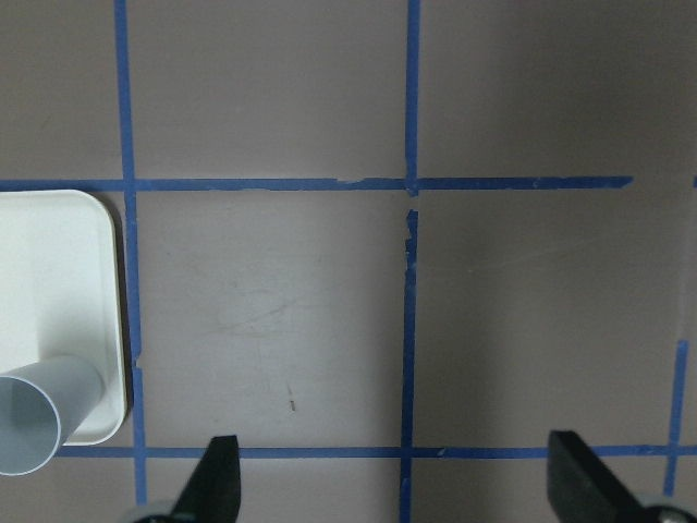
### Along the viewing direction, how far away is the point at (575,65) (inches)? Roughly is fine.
About 16 inches.

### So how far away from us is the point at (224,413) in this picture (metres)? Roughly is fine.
It's about 0.46 metres away.

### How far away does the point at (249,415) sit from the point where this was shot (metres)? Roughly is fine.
The camera is 0.46 metres from the point at (249,415).

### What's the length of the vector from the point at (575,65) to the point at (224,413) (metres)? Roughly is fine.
The distance is about 0.42 metres.

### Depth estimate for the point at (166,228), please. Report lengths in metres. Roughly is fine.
The camera is 0.43 metres from the point at (166,228).

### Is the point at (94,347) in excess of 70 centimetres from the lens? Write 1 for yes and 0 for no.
0

